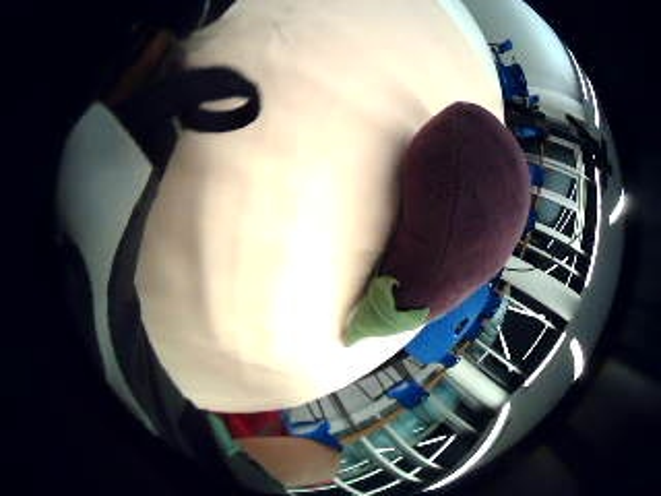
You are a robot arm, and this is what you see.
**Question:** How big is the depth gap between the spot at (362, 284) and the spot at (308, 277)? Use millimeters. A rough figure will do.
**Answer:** 27 millimetres

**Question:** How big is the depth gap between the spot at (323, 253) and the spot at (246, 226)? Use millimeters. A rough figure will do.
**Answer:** 22 millimetres

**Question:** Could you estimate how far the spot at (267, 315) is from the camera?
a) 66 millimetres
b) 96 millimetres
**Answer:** a) 66 millimetres

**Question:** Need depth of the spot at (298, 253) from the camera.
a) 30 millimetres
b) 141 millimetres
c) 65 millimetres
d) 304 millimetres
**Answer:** c) 65 millimetres

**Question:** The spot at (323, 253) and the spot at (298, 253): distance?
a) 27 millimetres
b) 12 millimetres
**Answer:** b) 12 millimetres

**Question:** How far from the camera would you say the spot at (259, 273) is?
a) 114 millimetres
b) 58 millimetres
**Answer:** b) 58 millimetres

